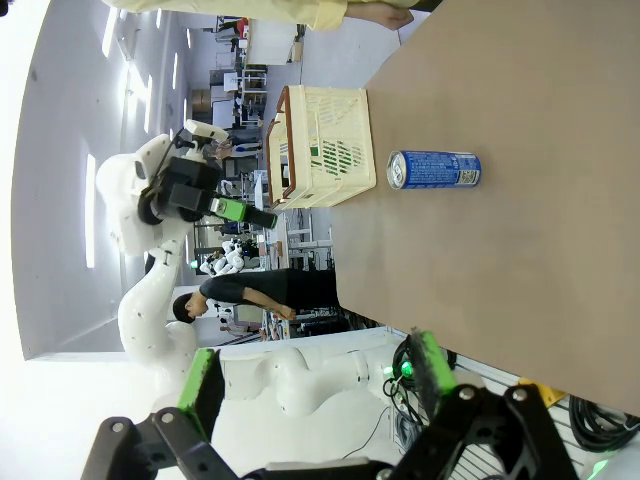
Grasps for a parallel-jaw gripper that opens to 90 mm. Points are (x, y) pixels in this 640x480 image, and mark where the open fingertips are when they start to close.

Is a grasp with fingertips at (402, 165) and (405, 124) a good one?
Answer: No

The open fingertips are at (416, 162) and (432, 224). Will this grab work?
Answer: No

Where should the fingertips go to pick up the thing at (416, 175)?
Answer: [[415, 195], [416, 143]]

